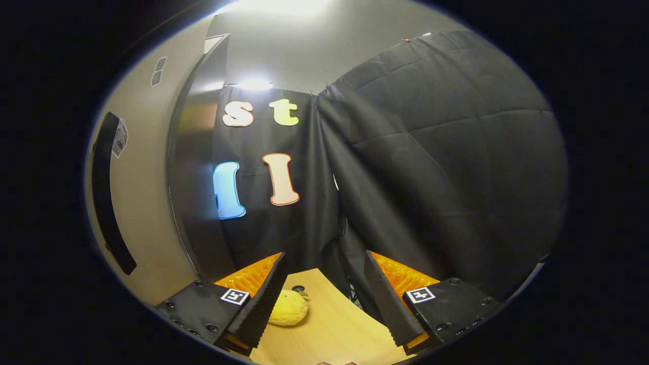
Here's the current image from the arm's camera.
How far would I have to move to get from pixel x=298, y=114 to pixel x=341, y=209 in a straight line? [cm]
80.7 centimetres
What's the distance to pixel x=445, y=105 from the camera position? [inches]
16.8 inches
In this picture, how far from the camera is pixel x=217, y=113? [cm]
70.3 centimetres
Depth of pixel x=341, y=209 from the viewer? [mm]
976 millimetres
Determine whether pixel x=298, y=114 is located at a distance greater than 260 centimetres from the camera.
no
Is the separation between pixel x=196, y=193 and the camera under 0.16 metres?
no
